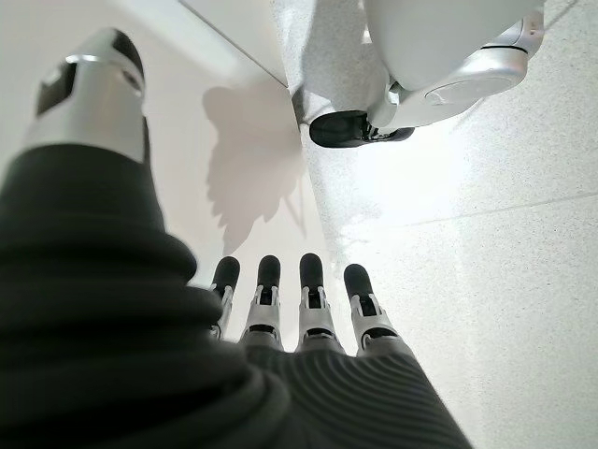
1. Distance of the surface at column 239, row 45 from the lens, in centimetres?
roughly 26.5 centimetres
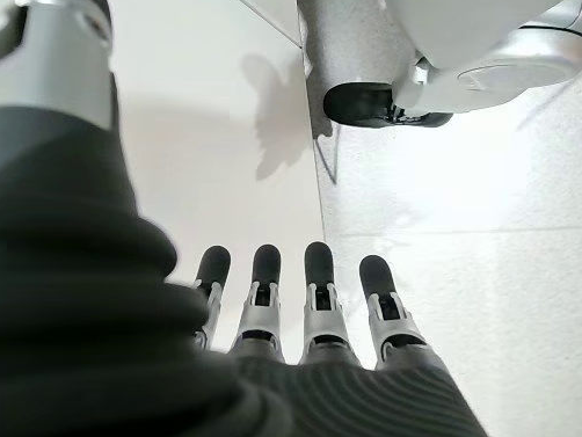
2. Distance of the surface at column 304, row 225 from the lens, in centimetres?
roughly 43.3 centimetres
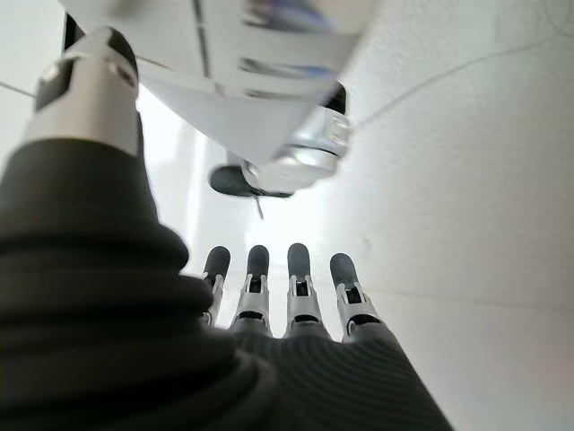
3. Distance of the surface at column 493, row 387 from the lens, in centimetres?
roughly 62.7 centimetres
